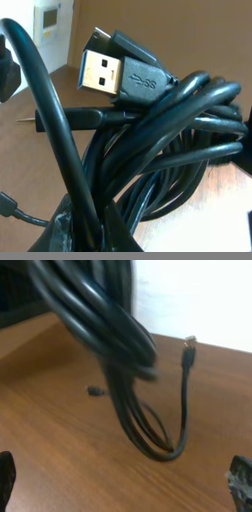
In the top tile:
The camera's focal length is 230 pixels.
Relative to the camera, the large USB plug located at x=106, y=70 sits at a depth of 9.3 cm.
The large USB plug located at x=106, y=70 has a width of 2.1 cm.
